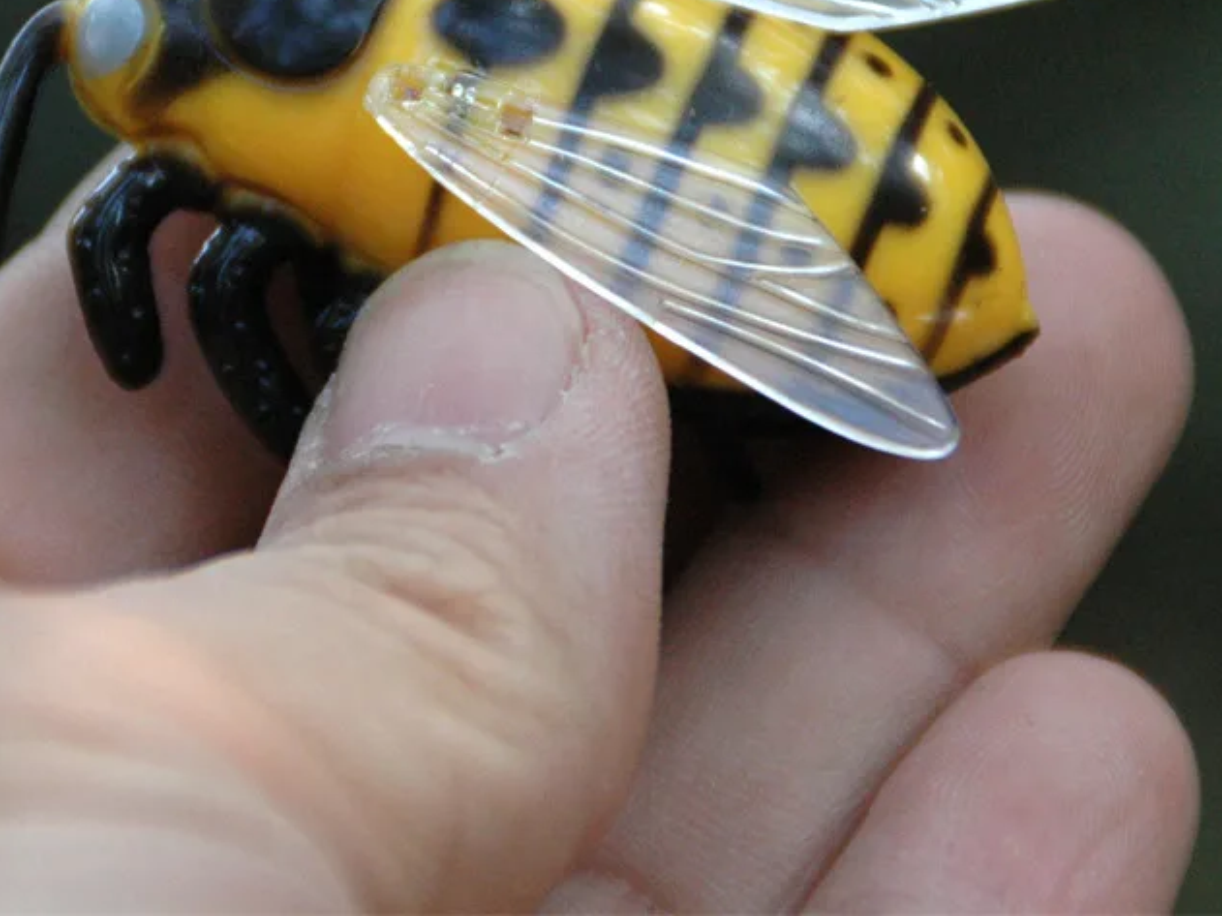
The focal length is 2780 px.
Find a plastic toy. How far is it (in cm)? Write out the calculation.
Position in the image: (539, 105)
Endpoints: (6, 57), (975, 144)
Size in the image = sqrt((975 - 6)^2 + (144 - 57)^2) = 973 px
Actual size: about 5.7 cm
Distance from the camera = focal length * actual size / size in the image = 2780 * 5.7 / 973 = 16.3 cm
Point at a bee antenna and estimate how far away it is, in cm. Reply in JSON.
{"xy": [0, 144], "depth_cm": 16.9}
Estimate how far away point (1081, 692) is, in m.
0.162
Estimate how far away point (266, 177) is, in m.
0.166
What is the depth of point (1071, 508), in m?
0.174
